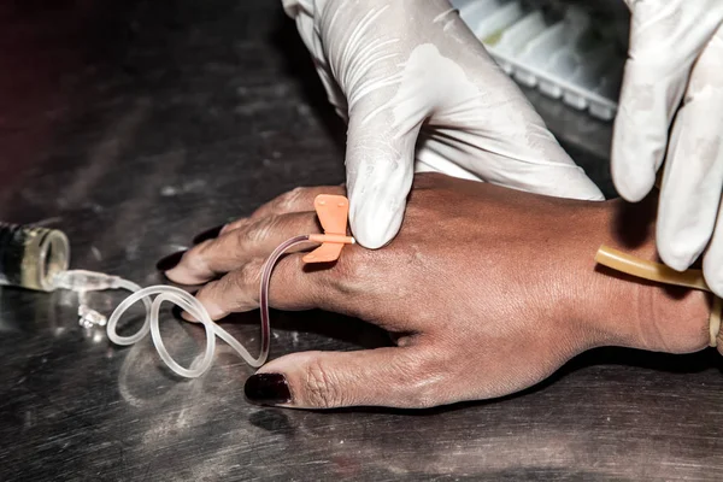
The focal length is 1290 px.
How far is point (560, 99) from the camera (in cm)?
65.7
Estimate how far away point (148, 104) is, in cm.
68.2
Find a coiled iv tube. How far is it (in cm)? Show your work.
Position in the image: (180, 300)
Edge pixels: (54, 283), (269, 319)
Apparent span = sqrt((269 - 54)^2 + (319 - 283)^2) = 218 px
True span: about 9.0 cm
Distance = focal length * true span / apparent span = 1290 * 9.0 / 218 = 53.3 cm
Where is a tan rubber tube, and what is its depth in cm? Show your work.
Position in the image: (662, 277)
Edge pixels: (600, 246), (721, 310)
Apparent span = sqrt((721 - 600)^2 + (310 - 246)^2) = 137 px
True span: about 4.9 cm
Distance = focal length * true span / apparent span = 1290 * 4.9 / 137 = 46.1 cm
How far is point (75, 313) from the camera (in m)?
0.553
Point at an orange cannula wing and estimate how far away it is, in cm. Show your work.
Position in the image: (331, 228)
Edge pixels: (324, 262), (336, 195)
Apparent span = sqrt((336 - 324)^2 + (262 - 195)^2) = 68 px
True span: about 2.6 cm
Distance = focal length * true span / apparent span = 1290 * 2.6 / 68 = 49.3 cm
